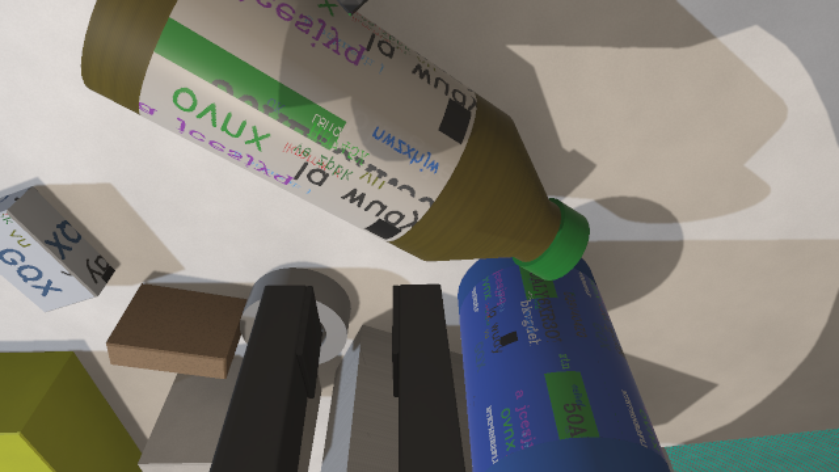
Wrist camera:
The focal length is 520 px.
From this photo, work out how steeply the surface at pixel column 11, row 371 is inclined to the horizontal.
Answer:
90°.
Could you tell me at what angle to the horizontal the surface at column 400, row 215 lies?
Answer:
9°.
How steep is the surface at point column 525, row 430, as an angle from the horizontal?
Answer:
90°.
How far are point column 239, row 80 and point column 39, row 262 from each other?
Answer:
6.3 inches.
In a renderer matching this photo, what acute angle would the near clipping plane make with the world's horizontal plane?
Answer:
38°.
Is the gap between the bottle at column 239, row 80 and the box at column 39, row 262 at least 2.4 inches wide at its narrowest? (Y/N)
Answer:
Y.
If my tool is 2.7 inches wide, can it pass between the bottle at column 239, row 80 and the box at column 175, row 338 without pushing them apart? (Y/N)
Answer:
Y.
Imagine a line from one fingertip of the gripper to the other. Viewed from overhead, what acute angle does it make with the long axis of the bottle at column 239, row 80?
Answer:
33°.
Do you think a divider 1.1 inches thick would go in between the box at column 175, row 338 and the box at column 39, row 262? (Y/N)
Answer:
N.
